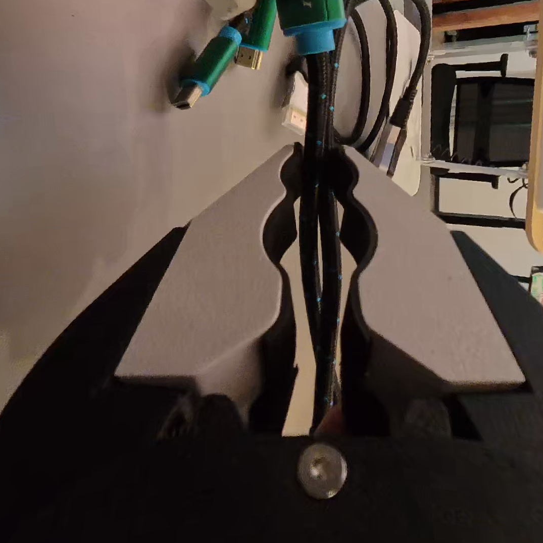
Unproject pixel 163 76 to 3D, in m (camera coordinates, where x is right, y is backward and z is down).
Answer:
(-0.044, -0.164, -0.084)

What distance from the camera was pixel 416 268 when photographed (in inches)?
3.24

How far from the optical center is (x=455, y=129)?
197.4 cm

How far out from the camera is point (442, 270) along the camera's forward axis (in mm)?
81

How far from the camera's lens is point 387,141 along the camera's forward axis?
0.308 meters

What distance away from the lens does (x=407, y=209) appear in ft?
0.317

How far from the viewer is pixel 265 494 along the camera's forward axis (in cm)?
5.4

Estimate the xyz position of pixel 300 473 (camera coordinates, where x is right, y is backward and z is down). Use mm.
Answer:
(4, -56, 23)

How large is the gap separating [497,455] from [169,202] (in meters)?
0.156

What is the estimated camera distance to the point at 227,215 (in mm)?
99

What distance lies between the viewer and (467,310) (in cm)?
7.4

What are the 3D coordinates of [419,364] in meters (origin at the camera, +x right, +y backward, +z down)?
(0.025, -0.068, 0.014)

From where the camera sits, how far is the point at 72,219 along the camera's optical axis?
0.147 m
